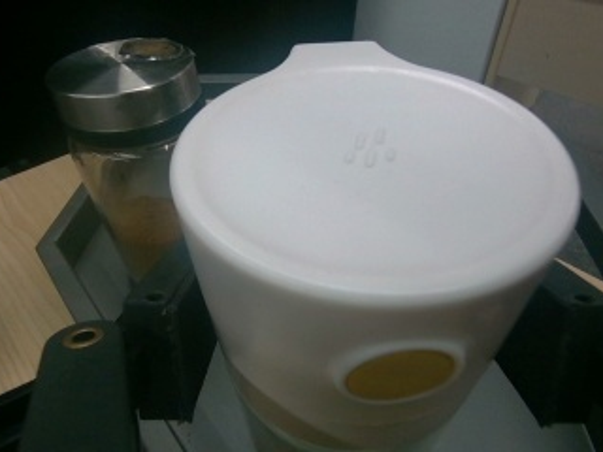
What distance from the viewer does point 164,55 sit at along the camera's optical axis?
0.158 metres

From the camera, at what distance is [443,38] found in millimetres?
1439

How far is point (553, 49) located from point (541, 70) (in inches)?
2.62

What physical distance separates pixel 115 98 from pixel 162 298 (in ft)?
0.331

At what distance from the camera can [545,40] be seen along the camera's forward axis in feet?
4.027

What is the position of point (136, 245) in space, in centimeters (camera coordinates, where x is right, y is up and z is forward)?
(-7.3, -0.9, 18.4)

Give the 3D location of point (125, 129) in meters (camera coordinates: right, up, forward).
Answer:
(-0.064, 0.035, 0.149)

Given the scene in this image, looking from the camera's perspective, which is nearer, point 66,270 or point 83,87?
point 83,87

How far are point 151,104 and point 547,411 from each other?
146mm

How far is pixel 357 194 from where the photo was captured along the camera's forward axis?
2.12 inches

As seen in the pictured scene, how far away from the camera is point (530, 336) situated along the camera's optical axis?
7.5 cm

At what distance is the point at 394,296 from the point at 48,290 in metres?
0.390

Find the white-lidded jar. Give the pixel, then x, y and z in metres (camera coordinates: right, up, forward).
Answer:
(372, 245), at (0.008, -0.002, 0.047)

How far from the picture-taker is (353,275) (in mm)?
44

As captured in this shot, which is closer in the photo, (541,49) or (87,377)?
(87,377)

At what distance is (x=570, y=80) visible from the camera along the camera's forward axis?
1226 millimetres

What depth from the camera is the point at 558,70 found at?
1.237 meters

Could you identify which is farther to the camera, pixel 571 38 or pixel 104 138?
pixel 571 38
